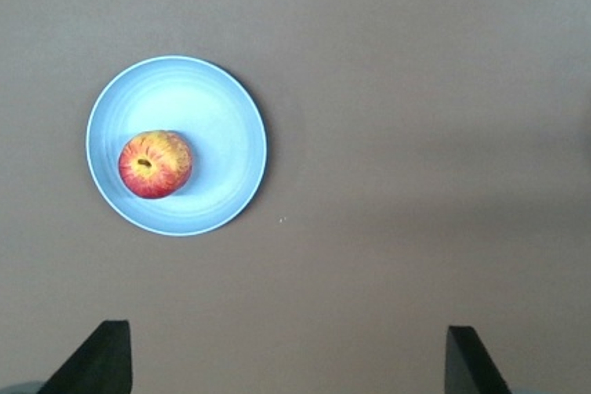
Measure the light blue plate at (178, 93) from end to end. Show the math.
True size ≈ 19.8 cm
Endpoints: (86, 146), (265, 146)
Size in pixels = 265 − 86 = 179 px
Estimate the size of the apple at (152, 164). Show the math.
True size ≈ 7.2 cm
Endpoints: (119, 164), (191, 164)
Size in pixels = 191 − 119 = 72 px
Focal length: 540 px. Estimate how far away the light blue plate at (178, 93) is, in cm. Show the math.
Distance = focal length × true size / size in pixels = 540 × 19.8 / 179 = 59.7 cm
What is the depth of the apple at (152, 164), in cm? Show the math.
Distance = focal length × true size / size in pixels = 540 × 7.2 / 72 = 54.0 cm
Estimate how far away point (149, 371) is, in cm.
64.8
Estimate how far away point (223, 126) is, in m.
0.603
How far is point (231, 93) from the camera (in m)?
0.592
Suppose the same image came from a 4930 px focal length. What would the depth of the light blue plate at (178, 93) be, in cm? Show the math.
Distance = focal length × true size / size in pixels = 4930 × 19.8 / 179 = 545.3 cm
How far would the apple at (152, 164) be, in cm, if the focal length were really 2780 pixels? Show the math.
Distance = focal length × true size / size in pixels = 2780 × 7.2 / 72 = 278.0 cm
